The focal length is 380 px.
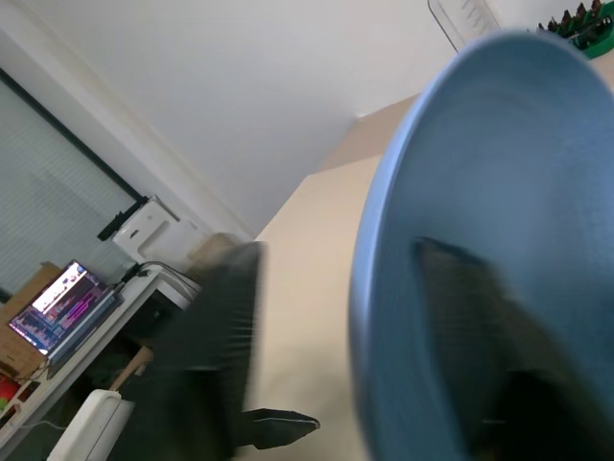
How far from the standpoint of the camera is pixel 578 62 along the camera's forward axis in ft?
0.497

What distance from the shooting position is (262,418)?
0.240 m

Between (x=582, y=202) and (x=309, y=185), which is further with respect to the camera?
(x=309, y=185)

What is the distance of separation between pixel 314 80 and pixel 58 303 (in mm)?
1313

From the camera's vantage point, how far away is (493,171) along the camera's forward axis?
146 millimetres

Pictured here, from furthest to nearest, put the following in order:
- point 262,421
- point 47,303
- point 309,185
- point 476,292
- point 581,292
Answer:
point 47,303 > point 309,185 > point 262,421 > point 581,292 > point 476,292

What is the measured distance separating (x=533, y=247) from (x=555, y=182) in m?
0.032

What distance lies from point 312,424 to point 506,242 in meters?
0.162

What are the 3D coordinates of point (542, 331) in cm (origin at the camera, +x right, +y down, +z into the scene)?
(4.4, 1.8, 6.8)

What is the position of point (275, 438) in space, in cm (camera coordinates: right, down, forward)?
(-1.7, 13.1, 23.7)

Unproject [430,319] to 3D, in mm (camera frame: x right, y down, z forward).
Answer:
(27, 19, 79)

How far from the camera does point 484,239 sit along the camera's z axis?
0.142 m

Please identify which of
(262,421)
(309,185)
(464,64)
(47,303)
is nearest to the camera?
(464,64)

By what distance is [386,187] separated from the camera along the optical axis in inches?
3.39

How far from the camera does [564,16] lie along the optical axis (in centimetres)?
49.2

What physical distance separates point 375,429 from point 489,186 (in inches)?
4.17

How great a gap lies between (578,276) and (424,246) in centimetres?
11.6

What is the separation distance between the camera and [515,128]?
151 mm

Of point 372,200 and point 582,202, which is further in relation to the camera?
point 582,202

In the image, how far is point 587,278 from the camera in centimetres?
16.3

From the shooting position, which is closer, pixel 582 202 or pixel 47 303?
pixel 582 202

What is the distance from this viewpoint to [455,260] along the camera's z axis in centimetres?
8.1

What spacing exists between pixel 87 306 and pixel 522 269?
1.672 m
